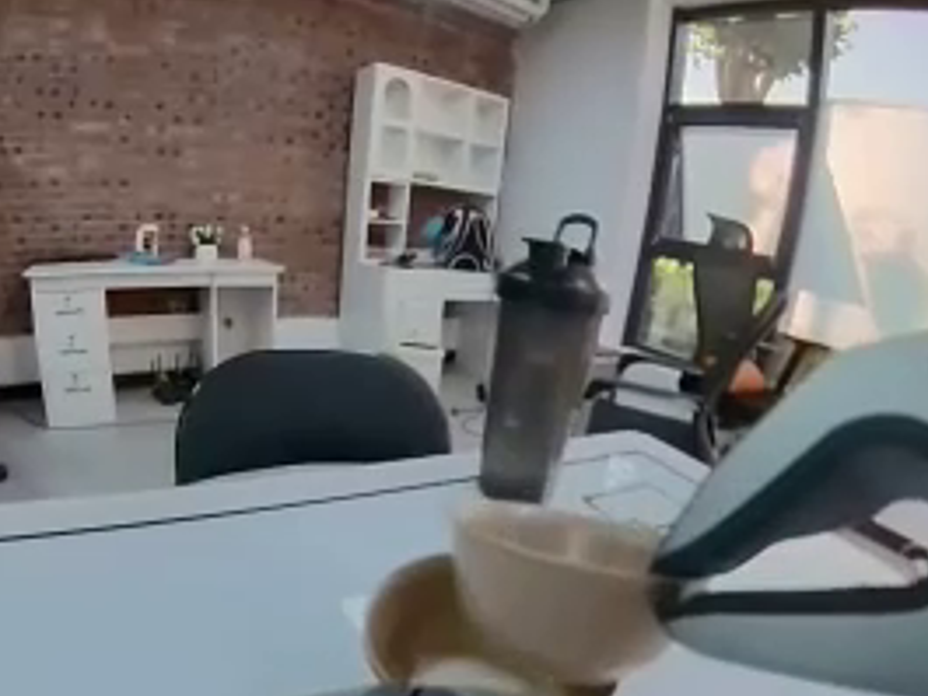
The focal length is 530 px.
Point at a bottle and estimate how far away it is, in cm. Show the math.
Pixel: (551, 299)
Edges: (494, 352), (589, 361)
Size in pixels = sqrt((589 - 494)^2 + (361 - 352)^2) = 95 px
True size ≈ 7.4 cm
Depth = focal length * true size / size in pixels = 530 * 7.4 / 95 = 41.3 cm
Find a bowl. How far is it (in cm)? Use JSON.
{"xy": [562, 592], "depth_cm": 16.5}
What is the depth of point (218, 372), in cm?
80.4
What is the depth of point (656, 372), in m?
2.206
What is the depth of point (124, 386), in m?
2.887
